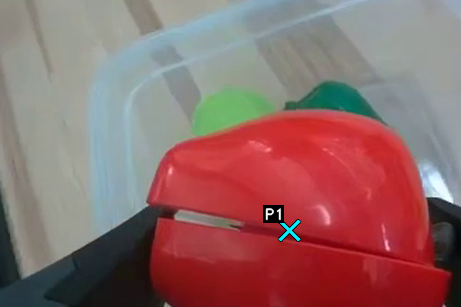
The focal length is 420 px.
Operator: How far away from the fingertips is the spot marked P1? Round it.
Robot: ~3 cm
